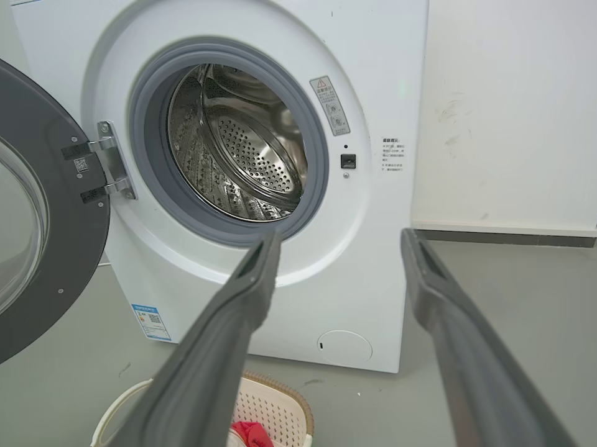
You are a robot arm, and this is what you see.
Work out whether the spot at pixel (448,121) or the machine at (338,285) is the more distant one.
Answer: spot at pixel (448,121)
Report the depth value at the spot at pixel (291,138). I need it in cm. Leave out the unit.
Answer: 85.4
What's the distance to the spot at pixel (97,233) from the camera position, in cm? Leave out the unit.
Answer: 56.0
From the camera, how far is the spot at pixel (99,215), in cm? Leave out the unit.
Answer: 55.7
